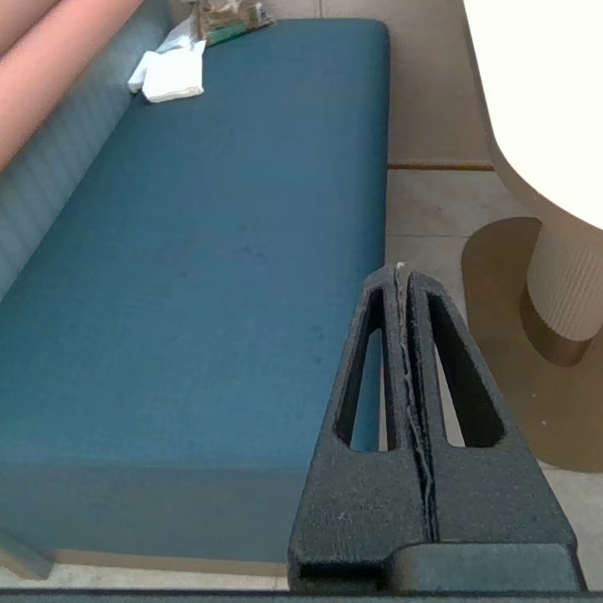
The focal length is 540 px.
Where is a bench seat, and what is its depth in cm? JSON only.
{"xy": [212, 250], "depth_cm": 73.6}
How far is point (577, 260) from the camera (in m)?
0.967
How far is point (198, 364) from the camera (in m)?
0.606
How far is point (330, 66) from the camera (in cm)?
110.6
